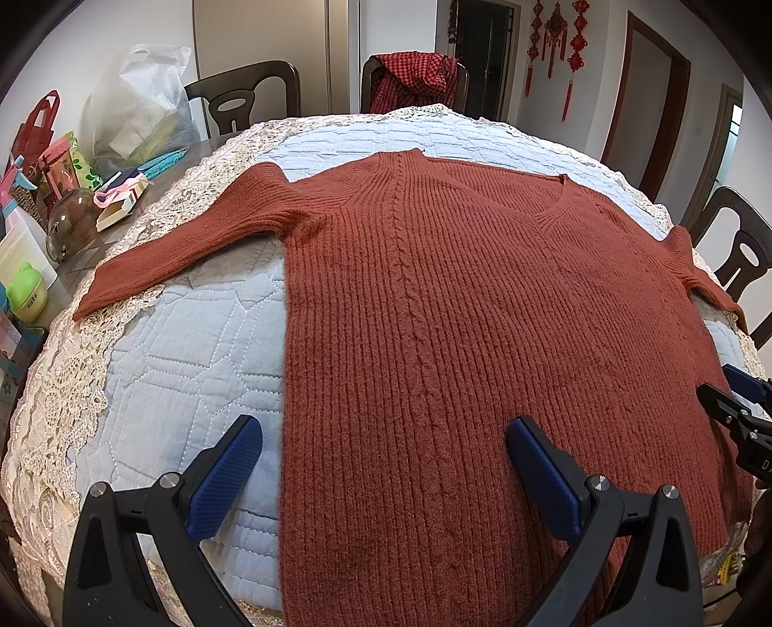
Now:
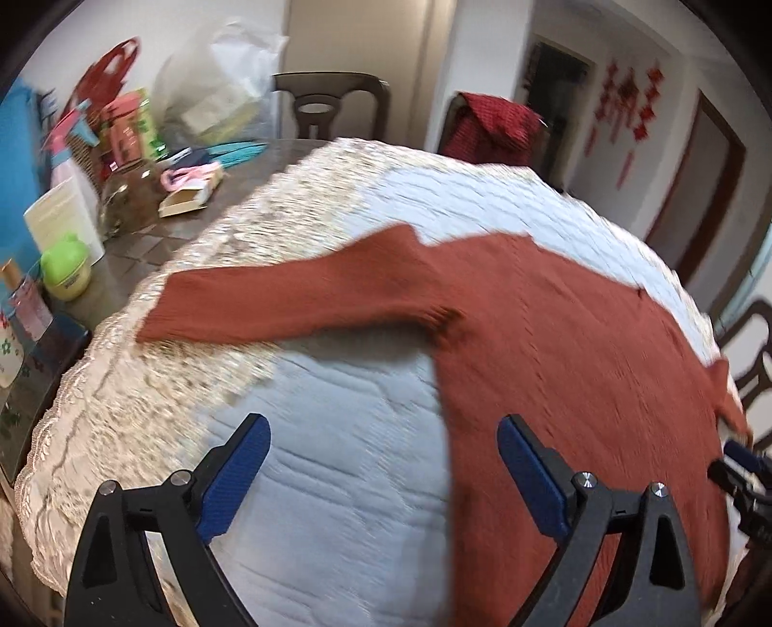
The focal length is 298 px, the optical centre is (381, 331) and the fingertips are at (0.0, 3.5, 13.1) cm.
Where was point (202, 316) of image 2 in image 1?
[115, 284]
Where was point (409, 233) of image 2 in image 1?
[267, 168]
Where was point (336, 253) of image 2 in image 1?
[212, 205]
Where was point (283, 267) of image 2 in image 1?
[176, 230]
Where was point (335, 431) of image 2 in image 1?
[193, 333]
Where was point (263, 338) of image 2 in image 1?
[154, 283]
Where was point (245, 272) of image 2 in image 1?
[150, 244]
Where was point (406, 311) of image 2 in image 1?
[251, 222]
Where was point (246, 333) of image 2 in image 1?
[139, 282]
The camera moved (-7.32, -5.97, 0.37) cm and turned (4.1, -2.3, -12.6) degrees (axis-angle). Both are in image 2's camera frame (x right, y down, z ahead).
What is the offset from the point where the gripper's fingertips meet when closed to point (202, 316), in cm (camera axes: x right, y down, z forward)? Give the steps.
Same point in image 1: (115, 284)
Lens distortion: too large to triangulate
Estimated depth ≈ 17.0 cm
Right of the camera ≈ -11.7 cm
Down from the camera ≈ -1.0 cm
Offset = (right, down, depth) − fingertips = (-11.7, -1.0, 17.0) − (0.0, 3.5, 13.1) = (-11.7, -4.5, 3.9) cm
Is that point where the fingertips would close? no
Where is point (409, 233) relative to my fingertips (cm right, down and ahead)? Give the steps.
Same point in image 1: (267, 168)
Lens distortion: too large to triangulate
Estimated depth ≈ 20.7 cm
Right of the camera ≈ 2.0 cm
Down from the camera ≈ -7.1 cm
Offset = (right, down, depth) − fingertips = (2.0, -7.1, 20.7) − (0.0, 3.5, 13.1) = (2.0, -10.6, 7.6) cm
Is that point where the fingertips would close? no
